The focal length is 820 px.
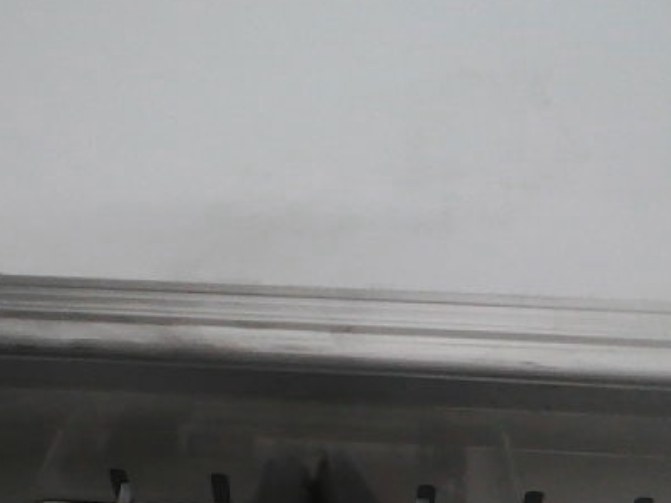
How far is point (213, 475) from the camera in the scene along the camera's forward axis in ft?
1.022

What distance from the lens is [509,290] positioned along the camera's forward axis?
19.9 cm

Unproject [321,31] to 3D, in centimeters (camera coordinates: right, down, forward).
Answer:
(-0.4, -5.6, 21.1)

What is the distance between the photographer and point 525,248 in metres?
0.200

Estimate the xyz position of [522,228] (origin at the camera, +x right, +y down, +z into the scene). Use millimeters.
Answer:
(45, -5, 200)

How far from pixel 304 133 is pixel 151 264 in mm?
51

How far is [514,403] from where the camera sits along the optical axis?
203 millimetres

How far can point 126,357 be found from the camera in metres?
0.203

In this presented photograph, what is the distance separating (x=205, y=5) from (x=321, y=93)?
3.8cm

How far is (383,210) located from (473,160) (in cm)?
2.5

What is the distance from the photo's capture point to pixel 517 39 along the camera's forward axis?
0.678ft

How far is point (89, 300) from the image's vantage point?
20.5 centimetres

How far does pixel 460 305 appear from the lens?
0.653 ft

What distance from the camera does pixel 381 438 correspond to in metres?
0.283

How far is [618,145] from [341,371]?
86 mm

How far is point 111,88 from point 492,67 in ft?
0.316

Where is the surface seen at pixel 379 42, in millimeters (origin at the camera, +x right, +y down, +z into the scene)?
(11, -52, 209)

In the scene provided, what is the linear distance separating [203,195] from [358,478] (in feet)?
0.392
